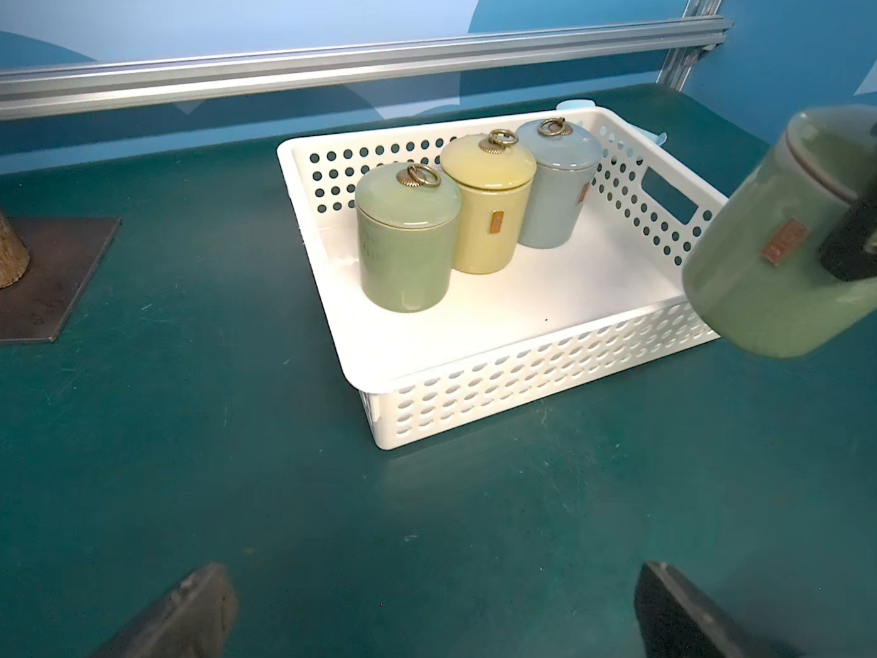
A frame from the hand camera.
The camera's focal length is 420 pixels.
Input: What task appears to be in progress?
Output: Lidded canisters appear to be being moved into or out of a basket.
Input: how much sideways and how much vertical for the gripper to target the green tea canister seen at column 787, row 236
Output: right 148 mm / up 42 mm
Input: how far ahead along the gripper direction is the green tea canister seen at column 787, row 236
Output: 113 mm
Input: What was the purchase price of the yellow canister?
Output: The photo cannot show that.
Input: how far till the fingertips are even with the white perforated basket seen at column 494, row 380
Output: 157 mm
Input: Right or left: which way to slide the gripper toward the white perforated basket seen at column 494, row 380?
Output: right
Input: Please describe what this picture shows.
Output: A white perforated basket holding green, yellow and blue-grey lidded canisters stands on a dark green surface, while another green canister is held up at the right.
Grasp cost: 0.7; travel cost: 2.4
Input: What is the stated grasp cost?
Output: 0.7
